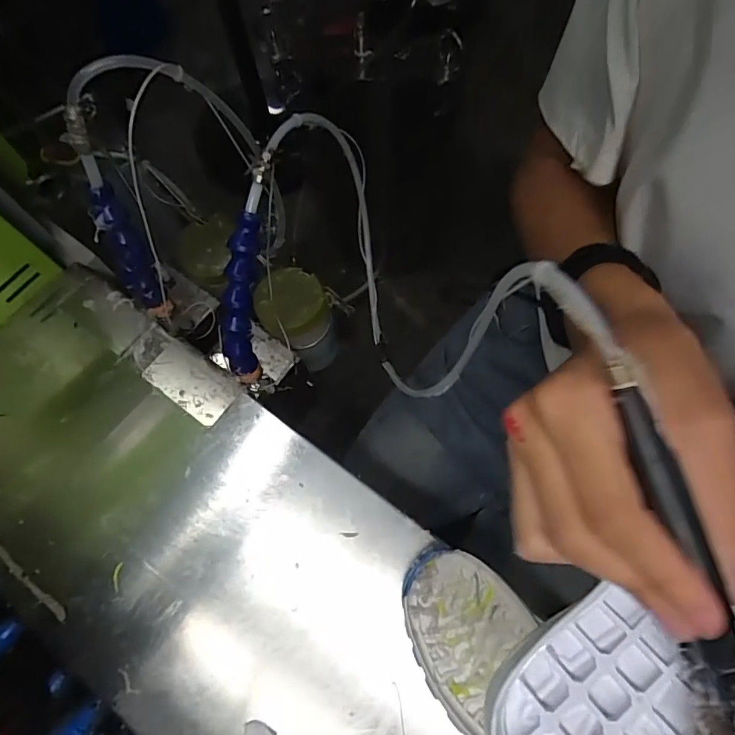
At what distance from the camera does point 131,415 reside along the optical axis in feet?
1.405

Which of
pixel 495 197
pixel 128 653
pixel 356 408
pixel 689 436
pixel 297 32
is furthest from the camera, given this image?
pixel 356 408

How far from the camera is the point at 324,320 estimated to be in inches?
20.20

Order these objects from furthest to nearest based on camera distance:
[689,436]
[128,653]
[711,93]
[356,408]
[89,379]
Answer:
[356,408] > [89,379] > [128,653] > [711,93] > [689,436]

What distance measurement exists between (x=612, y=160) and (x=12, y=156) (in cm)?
56.7

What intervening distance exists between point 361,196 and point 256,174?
146mm

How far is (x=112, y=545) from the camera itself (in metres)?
0.395

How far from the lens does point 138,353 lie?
44.6 centimetres

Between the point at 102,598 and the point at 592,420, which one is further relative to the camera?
the point at 102,598

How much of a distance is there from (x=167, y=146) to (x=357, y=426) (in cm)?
80.4

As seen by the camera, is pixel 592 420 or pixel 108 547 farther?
pixel 108 547

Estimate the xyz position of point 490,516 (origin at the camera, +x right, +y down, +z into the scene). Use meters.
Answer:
(0.152, 0.185, 0.598)

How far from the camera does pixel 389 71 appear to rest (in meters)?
0.711

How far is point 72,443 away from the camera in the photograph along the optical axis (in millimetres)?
423

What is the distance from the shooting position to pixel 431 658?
34.9 cm

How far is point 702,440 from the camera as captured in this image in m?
0.168

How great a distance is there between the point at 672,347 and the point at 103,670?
0.432 meters

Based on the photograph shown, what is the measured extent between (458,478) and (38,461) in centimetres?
42.1

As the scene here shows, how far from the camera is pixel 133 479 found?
0.414 m

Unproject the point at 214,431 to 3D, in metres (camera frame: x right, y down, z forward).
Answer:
(-0.133, 0.055, 0.419)

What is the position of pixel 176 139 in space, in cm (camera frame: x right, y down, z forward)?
(-43.8, -52.2, 110.5)

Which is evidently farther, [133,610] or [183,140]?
[183,140]

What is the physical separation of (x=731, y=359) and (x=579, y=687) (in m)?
0.219
